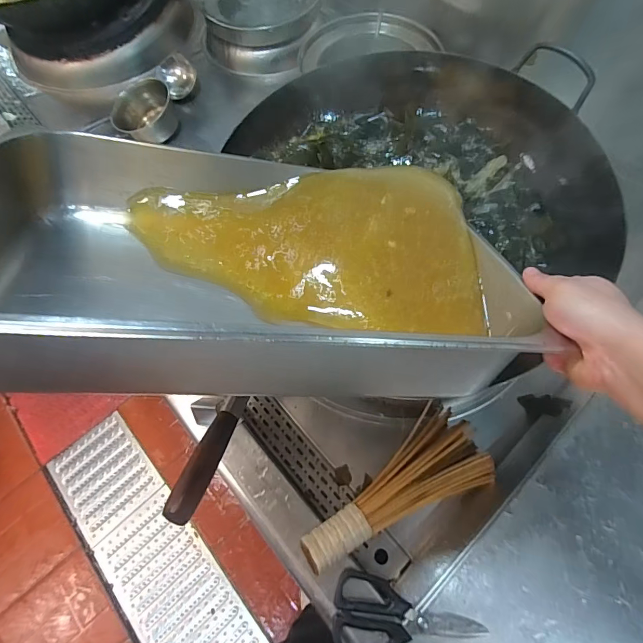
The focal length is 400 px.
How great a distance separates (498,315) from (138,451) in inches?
54.30

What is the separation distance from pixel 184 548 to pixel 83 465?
47.3cm

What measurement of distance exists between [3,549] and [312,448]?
4.125 feet

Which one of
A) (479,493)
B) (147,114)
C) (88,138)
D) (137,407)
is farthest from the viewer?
(137,407)

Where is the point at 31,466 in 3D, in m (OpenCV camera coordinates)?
(-1.036, 0.507, 1.400)

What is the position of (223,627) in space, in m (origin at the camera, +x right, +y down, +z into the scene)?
(-0.291, 0.884, 1.217)

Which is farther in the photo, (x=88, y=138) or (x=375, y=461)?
(x=375, y=461)

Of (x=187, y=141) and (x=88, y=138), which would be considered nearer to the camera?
(x=88, y=138)

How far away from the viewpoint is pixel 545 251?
609mm

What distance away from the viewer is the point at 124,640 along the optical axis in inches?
47.43

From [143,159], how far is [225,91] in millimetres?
862

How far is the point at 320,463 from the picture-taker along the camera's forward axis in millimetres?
684

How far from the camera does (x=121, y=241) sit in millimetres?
457

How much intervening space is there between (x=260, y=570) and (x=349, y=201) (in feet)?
3.97

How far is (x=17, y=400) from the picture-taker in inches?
56.48

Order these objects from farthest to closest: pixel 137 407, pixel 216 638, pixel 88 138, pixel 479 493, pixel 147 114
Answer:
pixel 137 407, pixel 216 638, pixel 147 114, pixel 479 493, pixel 88 138

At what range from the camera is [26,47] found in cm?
93.4

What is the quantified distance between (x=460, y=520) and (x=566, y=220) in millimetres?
462

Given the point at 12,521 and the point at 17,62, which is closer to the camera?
the point at 17,62

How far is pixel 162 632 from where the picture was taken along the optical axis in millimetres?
1209

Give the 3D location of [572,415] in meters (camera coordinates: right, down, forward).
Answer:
(0.388, 0.142, 0.658)

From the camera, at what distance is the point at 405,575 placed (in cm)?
60.6

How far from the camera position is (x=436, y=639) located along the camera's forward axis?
0.54 metres
